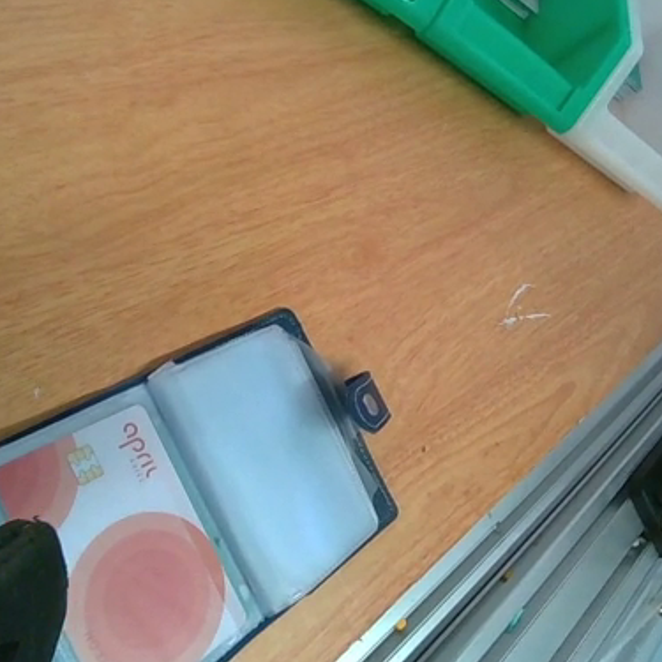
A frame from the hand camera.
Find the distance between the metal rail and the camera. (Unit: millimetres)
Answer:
393mm
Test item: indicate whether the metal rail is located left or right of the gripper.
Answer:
right
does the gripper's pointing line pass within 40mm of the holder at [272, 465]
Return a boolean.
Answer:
false
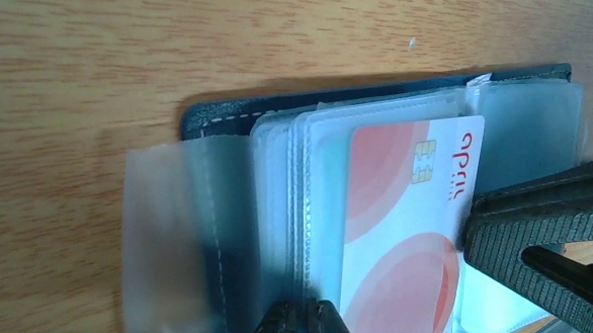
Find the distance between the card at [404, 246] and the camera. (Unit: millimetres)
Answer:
107mm
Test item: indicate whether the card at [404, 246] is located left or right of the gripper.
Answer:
right
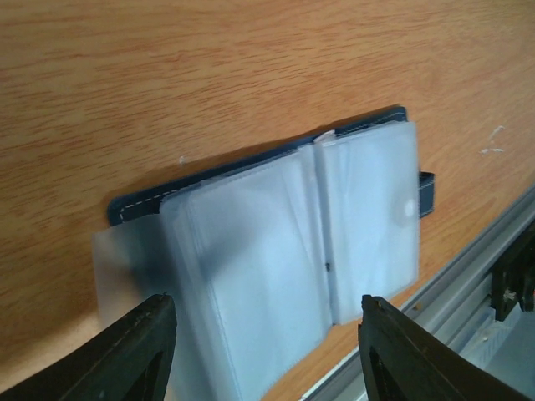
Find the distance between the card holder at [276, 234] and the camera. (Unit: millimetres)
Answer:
130mm
